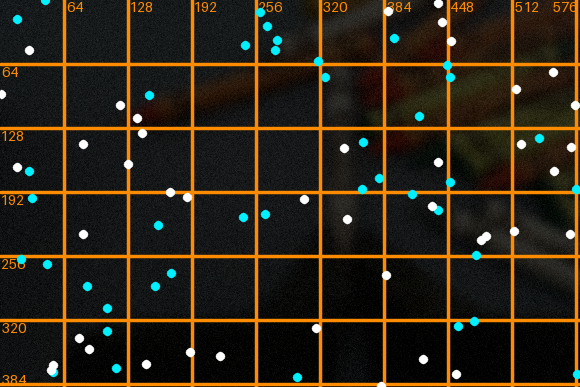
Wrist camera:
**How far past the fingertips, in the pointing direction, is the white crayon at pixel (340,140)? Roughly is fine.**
around 2 centimetres

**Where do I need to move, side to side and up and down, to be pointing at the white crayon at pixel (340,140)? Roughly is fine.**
0 centimetres left and 3 centimetres up

